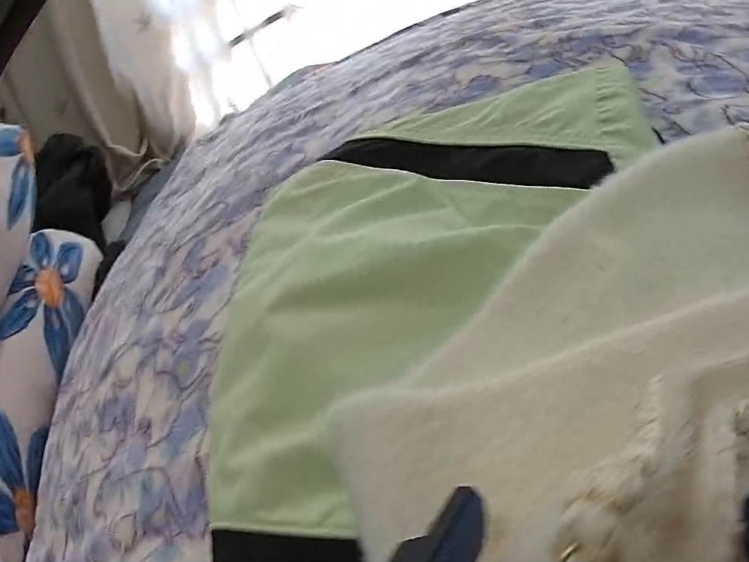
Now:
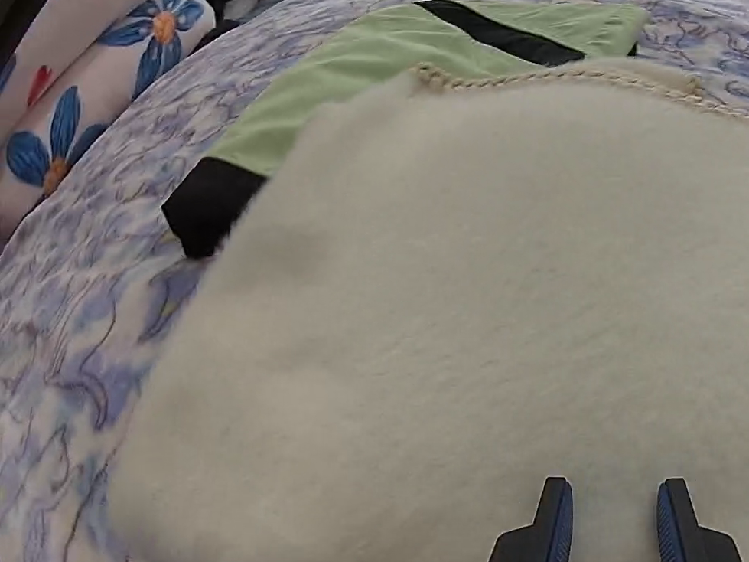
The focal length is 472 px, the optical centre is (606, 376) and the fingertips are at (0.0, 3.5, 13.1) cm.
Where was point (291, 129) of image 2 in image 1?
[308, 445]
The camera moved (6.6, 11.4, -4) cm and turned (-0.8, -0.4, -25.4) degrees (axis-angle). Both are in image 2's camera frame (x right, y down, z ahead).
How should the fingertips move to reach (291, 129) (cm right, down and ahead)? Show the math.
Match in image 1: (308, 445)
Lens distortion: too large to triangulate
Depth by eye ≈ 20.0 cm
Right of the camera ≈ -18.3 cm
Down from the camera ≈ -14.4 cm
Offset = (right, down, depth) - fingertips = (-18.3, -14.4, 20.0) - (0.0, 3.5, 13.1) = (-18.3, -17.9, 6.9) cm
Would the fingertips close on that exact spot? no
